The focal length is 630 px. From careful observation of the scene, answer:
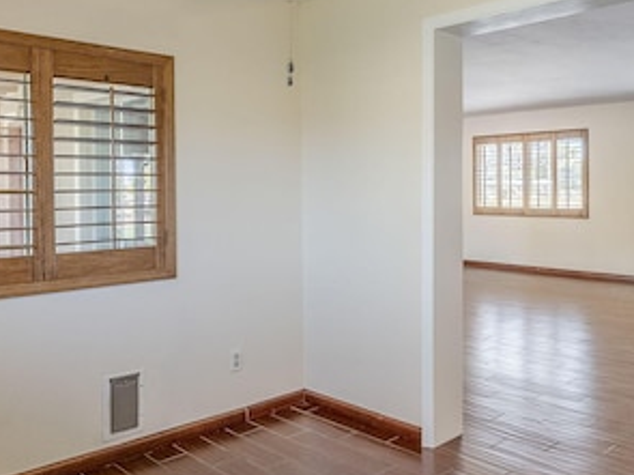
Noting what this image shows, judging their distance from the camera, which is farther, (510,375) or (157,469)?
(510,375)

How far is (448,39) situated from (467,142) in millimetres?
7538

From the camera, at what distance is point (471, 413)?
3826 mm

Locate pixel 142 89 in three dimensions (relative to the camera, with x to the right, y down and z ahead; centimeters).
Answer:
(-91, -78, 329)

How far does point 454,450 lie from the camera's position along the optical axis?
330 centimetres

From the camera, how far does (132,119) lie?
3.27 meters

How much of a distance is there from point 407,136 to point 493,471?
5.61 ft

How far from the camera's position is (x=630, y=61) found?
5.61 metres

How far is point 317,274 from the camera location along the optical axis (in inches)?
153

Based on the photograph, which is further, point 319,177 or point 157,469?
point 319,177

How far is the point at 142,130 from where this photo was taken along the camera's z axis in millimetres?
3314

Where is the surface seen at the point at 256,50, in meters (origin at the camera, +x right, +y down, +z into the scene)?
(-0.35, -1.12, 3.71)

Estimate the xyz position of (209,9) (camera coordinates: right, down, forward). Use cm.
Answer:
(-60, -128, 349)

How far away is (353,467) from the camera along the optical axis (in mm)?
3121

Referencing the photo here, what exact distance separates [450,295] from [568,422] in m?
1.13

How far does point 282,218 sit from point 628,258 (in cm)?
646

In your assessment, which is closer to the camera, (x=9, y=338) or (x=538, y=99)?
(x=9, y=338)

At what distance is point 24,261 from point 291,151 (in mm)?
1630

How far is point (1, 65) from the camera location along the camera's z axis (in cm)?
285

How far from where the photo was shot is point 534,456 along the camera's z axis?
10.5 feet

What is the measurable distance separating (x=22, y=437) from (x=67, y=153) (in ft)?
4.41

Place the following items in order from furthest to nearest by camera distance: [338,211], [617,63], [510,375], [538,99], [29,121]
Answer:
[538,99] → [617,63] → [510,375] → [338,211] → [29,121]

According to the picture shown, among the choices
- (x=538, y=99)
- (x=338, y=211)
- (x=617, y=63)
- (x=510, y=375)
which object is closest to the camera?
(x=338, y=211)
